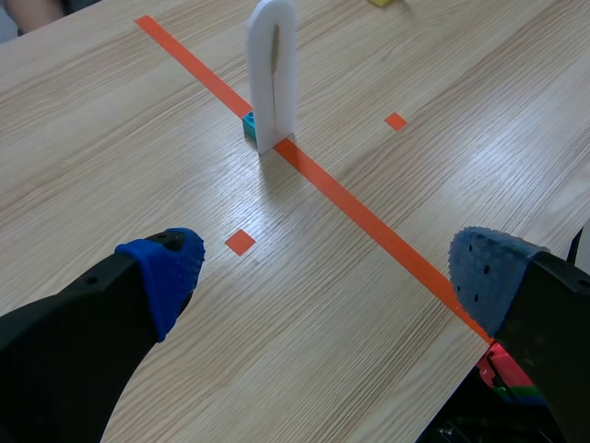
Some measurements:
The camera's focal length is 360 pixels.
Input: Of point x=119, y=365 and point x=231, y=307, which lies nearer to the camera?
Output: That would be point x=119, y=365.
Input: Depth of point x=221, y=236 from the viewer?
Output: 13.0 inches or so.
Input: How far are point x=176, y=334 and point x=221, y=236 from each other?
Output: They're about 3.6 inches apart.
